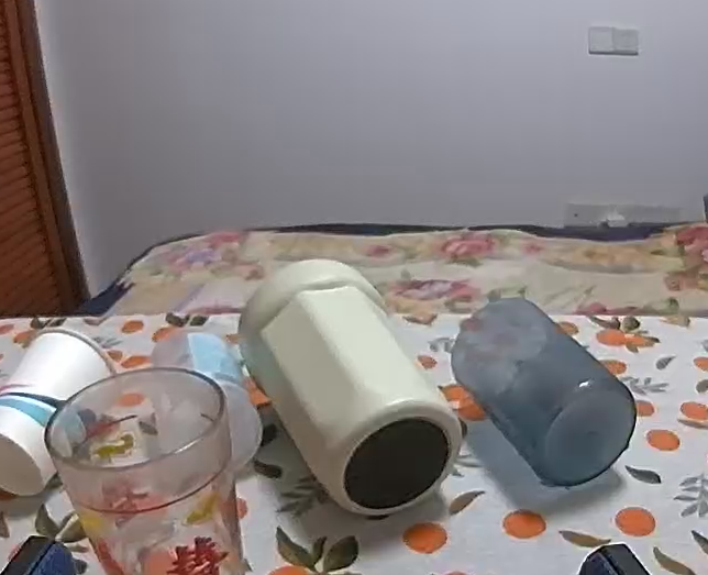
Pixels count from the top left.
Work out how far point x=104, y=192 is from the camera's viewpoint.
around 2.41 m

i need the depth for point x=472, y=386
around 0.37 m

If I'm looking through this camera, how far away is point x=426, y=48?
around 2.12 m

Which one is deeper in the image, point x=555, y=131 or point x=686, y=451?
point x=555, y=131

